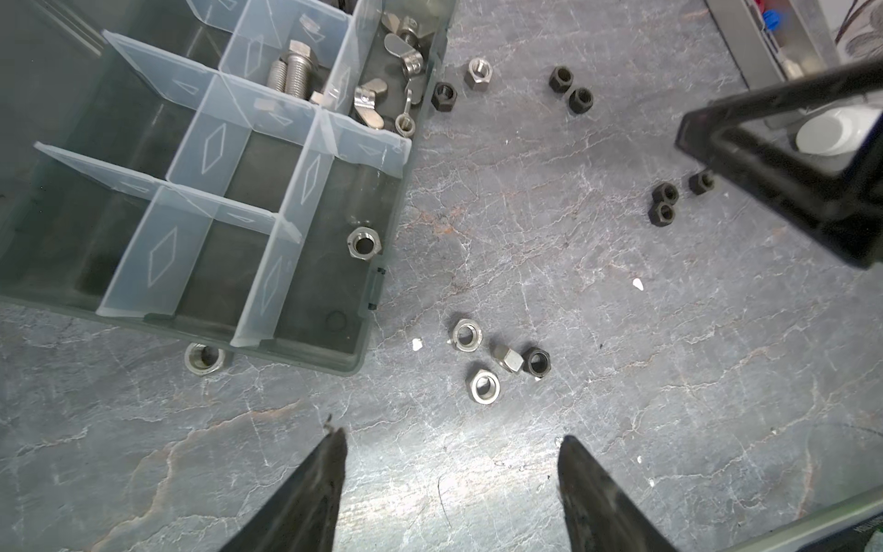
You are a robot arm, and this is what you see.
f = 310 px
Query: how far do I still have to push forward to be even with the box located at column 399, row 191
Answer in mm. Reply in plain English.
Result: The gripper's remaining advance to be level with the box located at column 399, row 191 is 170 mm.
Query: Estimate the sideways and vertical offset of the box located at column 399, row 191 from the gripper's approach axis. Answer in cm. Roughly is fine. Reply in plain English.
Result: Aligning the claw with the box located at column 399, row 191 in the gripper frame takes 4 cm left and 4 cm up.
